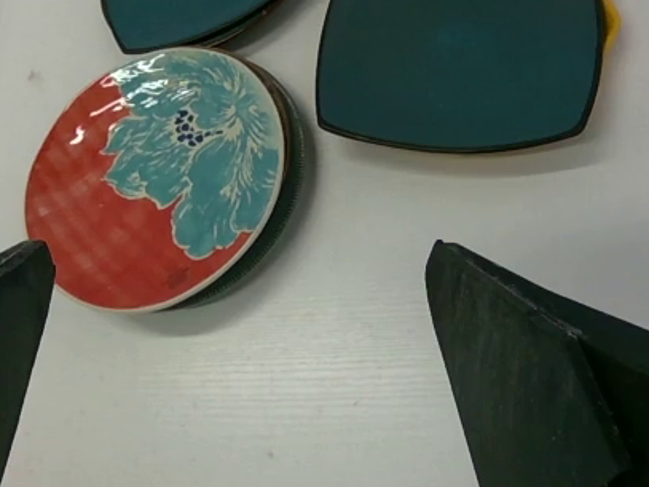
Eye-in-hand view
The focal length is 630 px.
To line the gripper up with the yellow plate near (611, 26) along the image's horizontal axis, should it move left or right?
right
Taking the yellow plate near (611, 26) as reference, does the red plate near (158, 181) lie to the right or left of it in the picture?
left
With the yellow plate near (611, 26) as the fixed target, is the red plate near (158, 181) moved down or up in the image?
up
